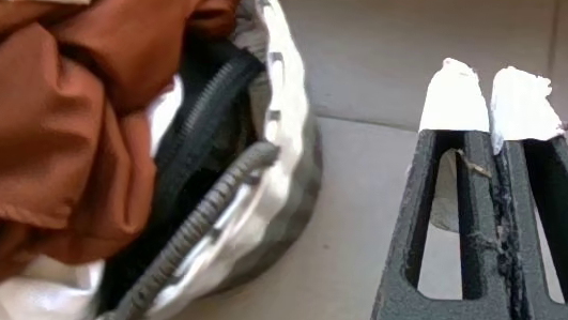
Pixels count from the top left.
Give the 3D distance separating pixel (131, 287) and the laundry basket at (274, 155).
approx 11.9 centimeters
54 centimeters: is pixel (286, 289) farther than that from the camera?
Yes.
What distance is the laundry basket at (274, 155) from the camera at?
I'd estimate 45.9 centimeters.
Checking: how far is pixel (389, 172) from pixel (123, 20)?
roughly 44.1 centimeters
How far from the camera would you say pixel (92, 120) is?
That's 41.6 centimeters.
